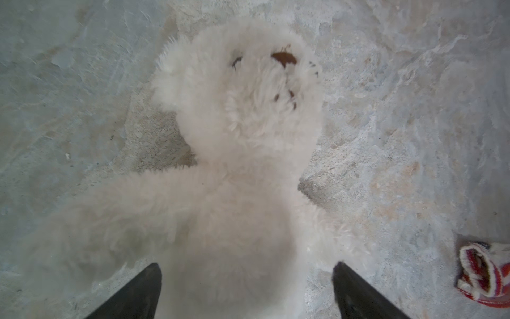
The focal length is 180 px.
Distance from the fingertips to the teddy bear: 79 mm.
